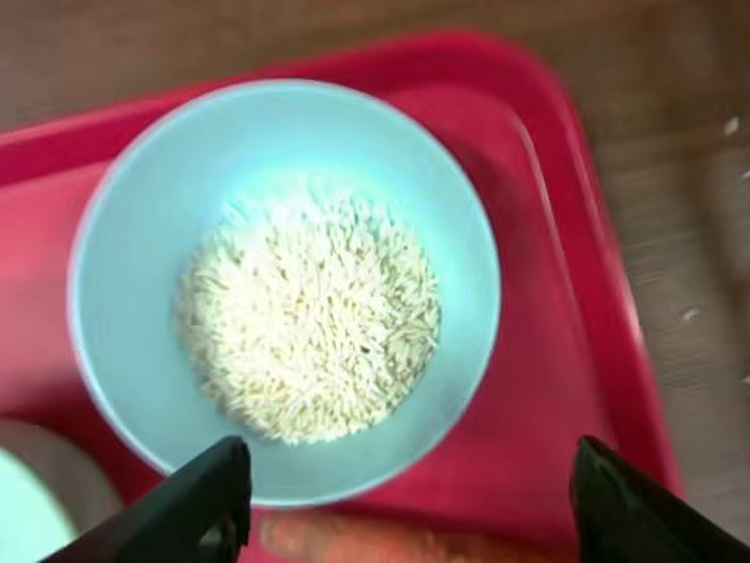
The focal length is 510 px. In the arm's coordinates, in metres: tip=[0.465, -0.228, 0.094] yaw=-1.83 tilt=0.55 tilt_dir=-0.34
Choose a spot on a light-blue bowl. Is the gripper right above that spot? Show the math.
Light-blue bowl: at (263, 133)
Where the gripper would land: (401, 406)
Error right in the image ≈ -0.045 m
Error up in the image ≈ 0.084 m
Image right, in the arm's axes = (cos(yaw), sin(yaw)) = (cos(-1.83), sin(-1.83)) = (-0.256, -0.967)
Image up, in the arm's axes = (-sin(yaw), cos(yaw)) = (0.967, -0.256)
Move = error right * image right + error up * image up = -0.045 * (-0.256, -0.967) + 0.084 * (0.967, -0.256) = (0.093, 0.022) m
New position = tip + move = (0.465, -0.228) + (0.093, 0.022) = (0.558, -0.206) m
Length of the move = sqrt(0.093^2 + 0.022^2) = 0.096 m
Lined up (within 0.02 m)? 0.096 >= 0.02, so no
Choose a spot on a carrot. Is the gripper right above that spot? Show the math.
Carrot: at (314, 537)
Where the gripper would land: (401, 406)
Error right in the image ≈ -0.028 m
Error up in the image ≈ -0.045 m
Image right, in the arm's axes = (cos(yaw), sin(yaw)) = (cos(-1.83), sin(-1.83)) = (-0.256, -0.967)
Image up, in the arm's axes = (-sin(yaw), cos(yaw)) = (0.967, -0.256)
Move = error right * image right + error up * image up = -0.028 * (-0.256, -0.967) + (-0.045) * (0.967, -0.256) = (-0.036, 0.039) m
New position = tip + move = (0.465, -0.228) + (-0.036, 0.039) = (0.429, -0.189) m
Length of the move = sqrt((-0.036)^2 + 0.039^2) = 0.053 m
Lined up (within 0.02 m)? 0.053 >= 0.02, so no
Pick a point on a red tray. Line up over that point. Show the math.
Red tray: at (5, 185)
Where the gripper would land: (401, 406)
Error right in the image ≈ -0.146 m
Error up in the image ≈ 0.075 m
Image right, in the arm's axes = (cos(yaw), sin(yaw)) = (cos(-1.83), sin(-1.83)) = (-0.256, -0.967)
Image up, in the arm's axes = (-sin(yaw), cos(yaw)) = (0.967, -0.256)
Move = error right * image right + error up * image up = -0.146 * (-0.256, -0.967) + 0.075 * (0.967, -0.256) = (0.110, 0.122) m
New position = tip + move = (0.465, -0.228) + (0.110, 0.122) = (0.575, -0.106) m
Length of the move = sqrt(0.110^2 + 0.122^2) = 0.164 m
Lined up before the move (within 0.02 m)? 0.164 >= 0.02, so no
